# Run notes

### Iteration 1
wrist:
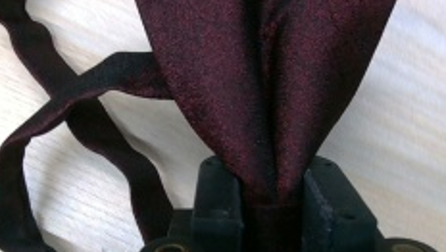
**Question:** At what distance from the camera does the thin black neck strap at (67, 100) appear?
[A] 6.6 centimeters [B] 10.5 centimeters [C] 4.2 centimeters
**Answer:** B

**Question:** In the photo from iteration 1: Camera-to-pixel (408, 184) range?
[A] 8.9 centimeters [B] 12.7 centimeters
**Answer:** B


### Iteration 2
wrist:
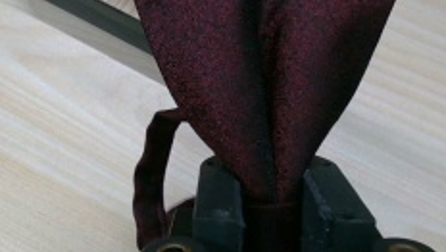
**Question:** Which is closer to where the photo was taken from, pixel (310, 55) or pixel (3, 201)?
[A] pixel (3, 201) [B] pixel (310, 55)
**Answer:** B

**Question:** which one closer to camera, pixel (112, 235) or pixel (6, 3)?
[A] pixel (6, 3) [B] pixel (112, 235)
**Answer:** B

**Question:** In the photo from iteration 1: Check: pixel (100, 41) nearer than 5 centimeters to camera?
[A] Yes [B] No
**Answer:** B

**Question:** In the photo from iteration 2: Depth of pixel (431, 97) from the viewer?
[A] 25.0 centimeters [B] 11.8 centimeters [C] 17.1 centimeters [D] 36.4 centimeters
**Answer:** A


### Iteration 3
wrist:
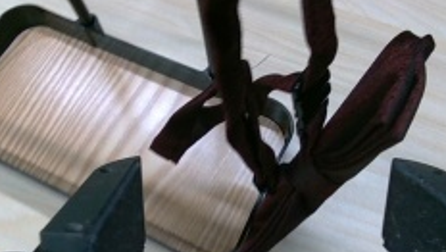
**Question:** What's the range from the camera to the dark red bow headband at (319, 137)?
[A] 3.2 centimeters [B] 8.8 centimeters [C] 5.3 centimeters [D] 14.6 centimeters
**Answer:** D

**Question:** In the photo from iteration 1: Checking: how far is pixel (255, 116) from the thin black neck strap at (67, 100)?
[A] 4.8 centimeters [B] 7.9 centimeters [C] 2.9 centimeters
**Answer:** A

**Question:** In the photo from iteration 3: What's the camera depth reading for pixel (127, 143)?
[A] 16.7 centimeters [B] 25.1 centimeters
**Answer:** B

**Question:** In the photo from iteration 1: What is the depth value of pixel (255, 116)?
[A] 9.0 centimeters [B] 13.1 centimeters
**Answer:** A

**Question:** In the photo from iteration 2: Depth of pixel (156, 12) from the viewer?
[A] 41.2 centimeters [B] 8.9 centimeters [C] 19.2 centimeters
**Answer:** B

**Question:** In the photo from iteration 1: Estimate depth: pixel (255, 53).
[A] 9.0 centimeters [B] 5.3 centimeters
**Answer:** A

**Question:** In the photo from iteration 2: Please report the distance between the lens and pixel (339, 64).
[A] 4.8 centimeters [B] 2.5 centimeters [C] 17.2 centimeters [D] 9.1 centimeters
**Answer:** D

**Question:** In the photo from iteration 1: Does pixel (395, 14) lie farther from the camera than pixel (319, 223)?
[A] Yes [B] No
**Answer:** A

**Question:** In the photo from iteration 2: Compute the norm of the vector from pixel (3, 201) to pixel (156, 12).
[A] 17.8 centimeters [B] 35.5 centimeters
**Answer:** A

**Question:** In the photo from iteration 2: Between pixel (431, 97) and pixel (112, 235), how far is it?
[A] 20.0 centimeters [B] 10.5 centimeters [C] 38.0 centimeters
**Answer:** A

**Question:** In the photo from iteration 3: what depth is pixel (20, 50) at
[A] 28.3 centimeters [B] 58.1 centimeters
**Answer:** A

